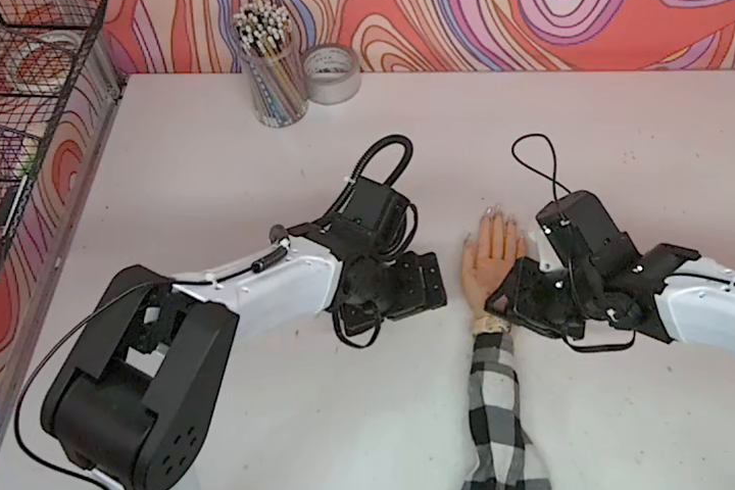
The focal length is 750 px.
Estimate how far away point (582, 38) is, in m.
1.222
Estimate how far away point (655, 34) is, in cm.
121.5
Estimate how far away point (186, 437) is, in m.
0.493
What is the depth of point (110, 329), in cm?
49.7
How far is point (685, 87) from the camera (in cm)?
124.9
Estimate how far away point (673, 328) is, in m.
0.631
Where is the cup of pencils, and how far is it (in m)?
(276, 74), 1.085 m
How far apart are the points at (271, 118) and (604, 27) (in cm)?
55.1
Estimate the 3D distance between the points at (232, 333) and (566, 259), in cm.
35.4
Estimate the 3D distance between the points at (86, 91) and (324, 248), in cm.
71.6
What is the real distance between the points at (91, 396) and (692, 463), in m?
0.660
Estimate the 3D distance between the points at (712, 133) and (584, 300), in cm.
56.6
